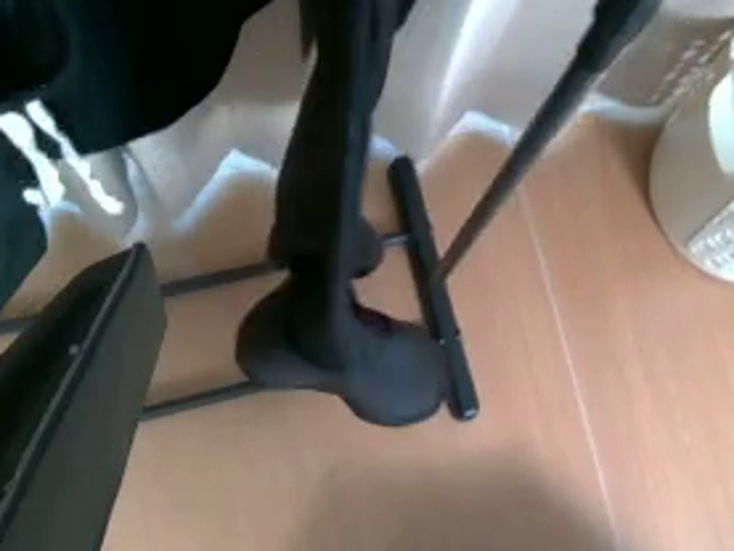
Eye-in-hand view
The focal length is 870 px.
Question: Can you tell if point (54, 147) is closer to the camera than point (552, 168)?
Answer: yes

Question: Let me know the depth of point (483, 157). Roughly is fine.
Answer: roughly 134 centimetres

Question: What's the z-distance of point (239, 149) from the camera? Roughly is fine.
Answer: roughly 125 centimetres

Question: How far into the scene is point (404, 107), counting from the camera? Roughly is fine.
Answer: roughly 115 centimetres

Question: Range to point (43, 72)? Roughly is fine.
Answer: roughly 36 centimetres

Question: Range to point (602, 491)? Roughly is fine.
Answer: roughly 123 centimetres

